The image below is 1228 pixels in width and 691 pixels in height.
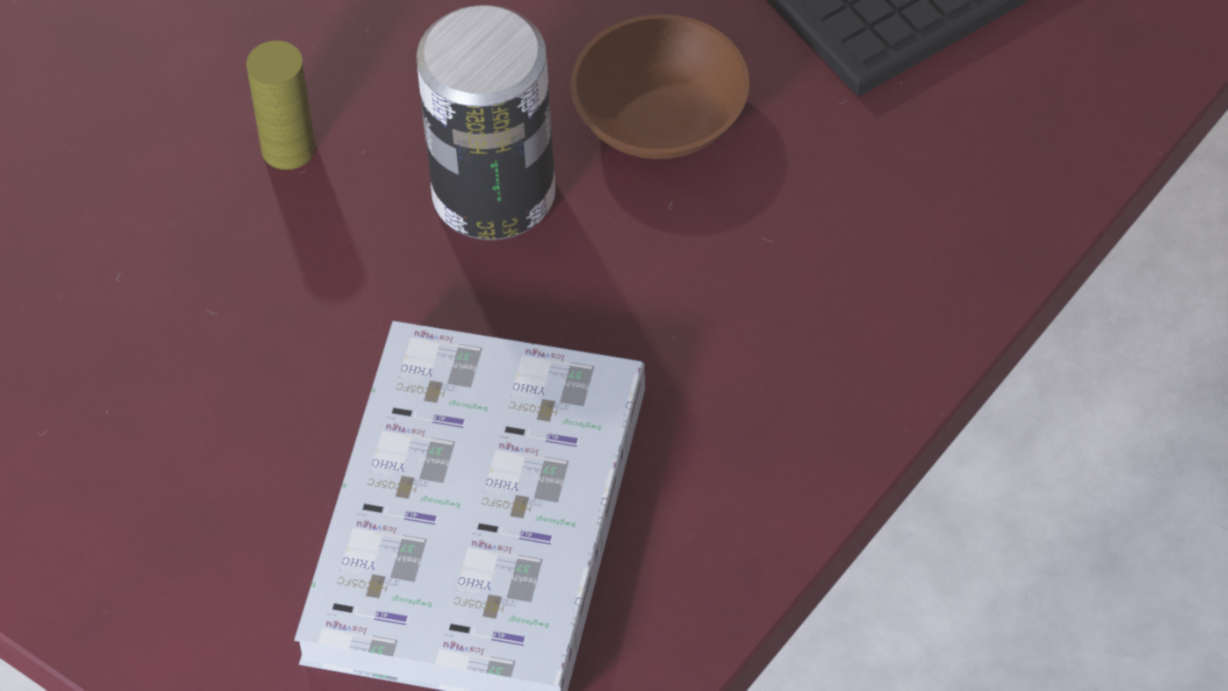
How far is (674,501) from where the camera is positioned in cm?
183.3

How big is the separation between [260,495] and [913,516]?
955 millimetres

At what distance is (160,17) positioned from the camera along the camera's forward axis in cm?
202.6

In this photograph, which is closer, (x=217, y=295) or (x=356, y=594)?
(x=356, y=594)

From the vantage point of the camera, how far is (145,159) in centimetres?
196.8

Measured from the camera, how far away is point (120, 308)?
1.912m

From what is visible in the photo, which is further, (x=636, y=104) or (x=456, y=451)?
(x=636, y=104)

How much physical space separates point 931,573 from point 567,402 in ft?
2.913

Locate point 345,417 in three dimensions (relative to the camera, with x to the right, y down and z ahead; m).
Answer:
(-0.138, 0.037, 1.868)

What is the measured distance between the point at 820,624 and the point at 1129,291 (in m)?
0.386

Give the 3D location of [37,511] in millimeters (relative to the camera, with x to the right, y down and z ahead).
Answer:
(-292, 84, 1840)

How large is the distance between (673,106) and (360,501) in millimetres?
309

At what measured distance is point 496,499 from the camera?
180.8cm

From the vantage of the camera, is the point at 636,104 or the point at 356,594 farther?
the point at 636,104

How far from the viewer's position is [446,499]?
1.809 metres

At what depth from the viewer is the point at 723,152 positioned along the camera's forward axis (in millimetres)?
1960

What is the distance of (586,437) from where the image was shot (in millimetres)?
1828
